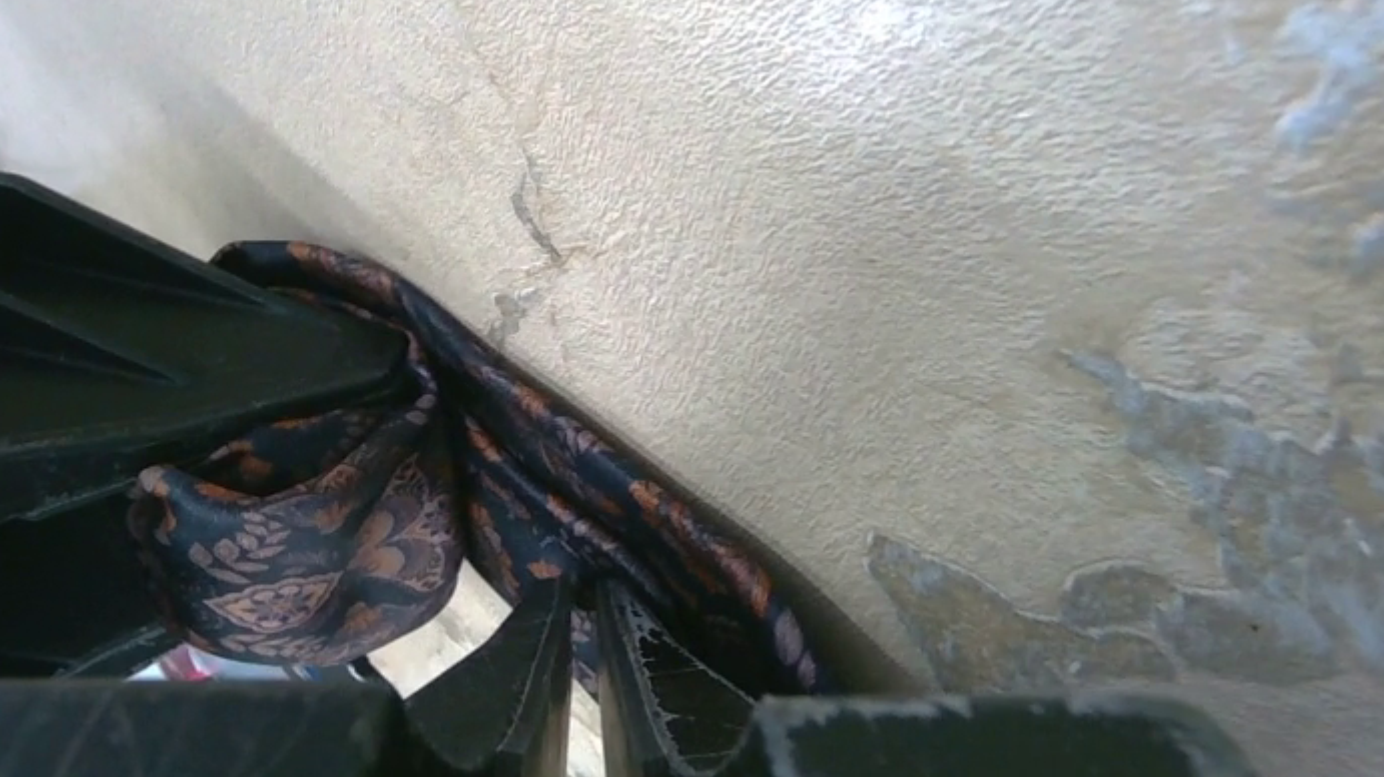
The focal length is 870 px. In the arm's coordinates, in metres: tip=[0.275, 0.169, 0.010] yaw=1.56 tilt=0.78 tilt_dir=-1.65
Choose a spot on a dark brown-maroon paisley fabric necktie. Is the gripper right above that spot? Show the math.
Dark brown-maroon paisley fabric necktie: pixel (311, 537)
Going straight down, the gripper lands at: (586, 588)
Offset right in the picture ≈ -0.031 m
Offset up in the picture ≈ 0.015 m
Picture right, in the arm's axes = (cos(yaw), sin(yaw)) = (cos(1.56), sin(1.56)) = (0.011, 1.000)
Picture up, in the arm's axes = (-sin(yaw), cos(yaw)) = (-1.000, 0.011)
Move = offset right × picture right + offset up × picture up = -0.031 × (0.011, 1.000) + 0.015 × (-1.000, 0.011) = (-0.015, -0.031) m
Target = tip + move = (0.275, 0.169) + (-0.015, -0.031) = (0.260, 0.138) m
Distance to move = √((-0.015)² + (-0.031)²) = 0.034 m
Lined up (within 0.02 m)? 0.034 ≥ 0.02, so no
